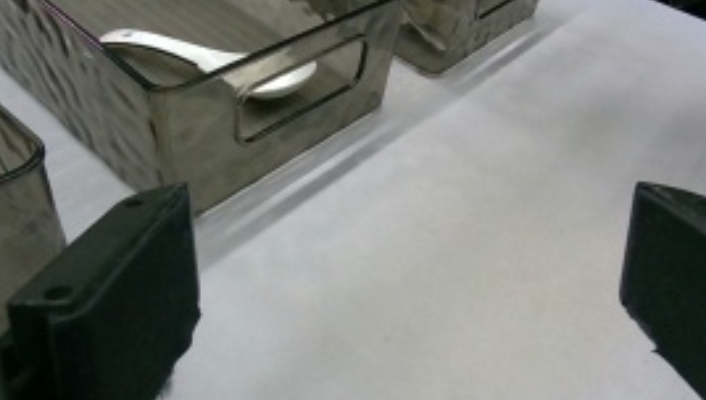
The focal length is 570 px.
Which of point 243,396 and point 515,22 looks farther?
point 515,22

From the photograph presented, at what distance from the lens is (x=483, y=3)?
36.1 cm

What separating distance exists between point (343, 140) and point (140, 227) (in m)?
0.234

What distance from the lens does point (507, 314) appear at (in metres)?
0.248

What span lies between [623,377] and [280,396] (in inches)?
5.45

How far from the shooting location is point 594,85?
0.389 meters

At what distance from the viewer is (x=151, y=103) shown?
208 mm

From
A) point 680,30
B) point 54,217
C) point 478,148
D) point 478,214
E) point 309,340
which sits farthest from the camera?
point 680,30

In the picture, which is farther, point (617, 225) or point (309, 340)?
point (617, 225)

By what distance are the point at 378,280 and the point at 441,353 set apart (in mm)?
42

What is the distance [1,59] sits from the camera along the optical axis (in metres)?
0.308

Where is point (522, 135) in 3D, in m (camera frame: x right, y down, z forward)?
(0.102, -0.039, 0.338)

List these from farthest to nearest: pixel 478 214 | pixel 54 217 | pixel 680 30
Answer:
1. pixel 680 30
2. pixel 478 214
3. pixel 54 217

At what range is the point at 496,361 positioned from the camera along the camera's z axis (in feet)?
0.758

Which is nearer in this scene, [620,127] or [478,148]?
[478,148]

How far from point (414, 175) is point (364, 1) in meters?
0.100

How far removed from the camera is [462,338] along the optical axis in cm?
23.7

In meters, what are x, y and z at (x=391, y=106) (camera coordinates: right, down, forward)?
(0.023, -0.056, 0.340)

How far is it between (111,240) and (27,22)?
0.225 meters

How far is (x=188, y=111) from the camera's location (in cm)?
21.5

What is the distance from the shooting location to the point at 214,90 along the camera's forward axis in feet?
0.716

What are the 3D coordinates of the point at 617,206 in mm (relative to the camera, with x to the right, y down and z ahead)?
(144, 3, 306)

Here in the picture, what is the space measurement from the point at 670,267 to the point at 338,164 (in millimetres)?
225
